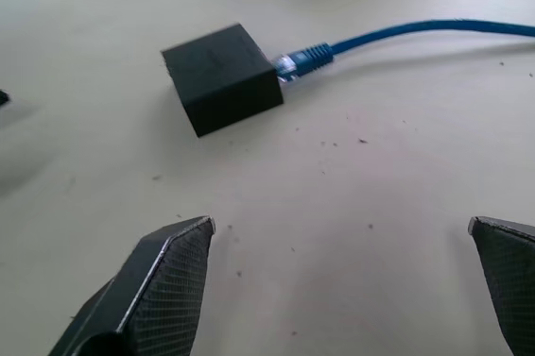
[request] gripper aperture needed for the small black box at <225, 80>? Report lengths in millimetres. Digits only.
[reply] 39
